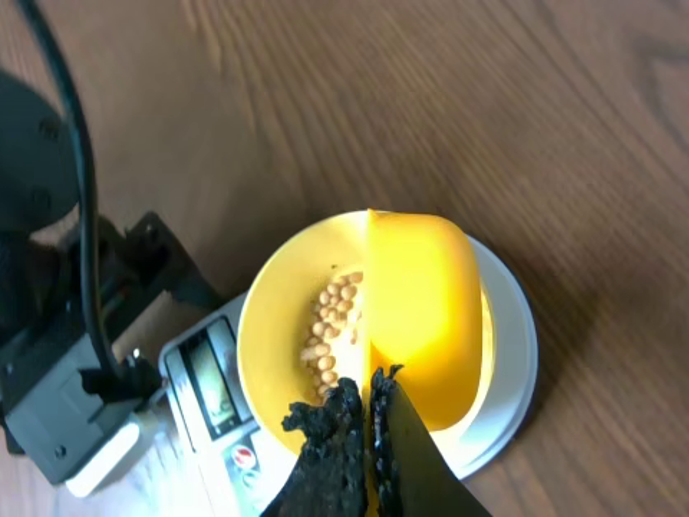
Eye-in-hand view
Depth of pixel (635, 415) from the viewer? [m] 0.240 metres
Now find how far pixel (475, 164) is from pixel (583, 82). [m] 0.090 metres
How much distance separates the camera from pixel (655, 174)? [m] 0.273 metres
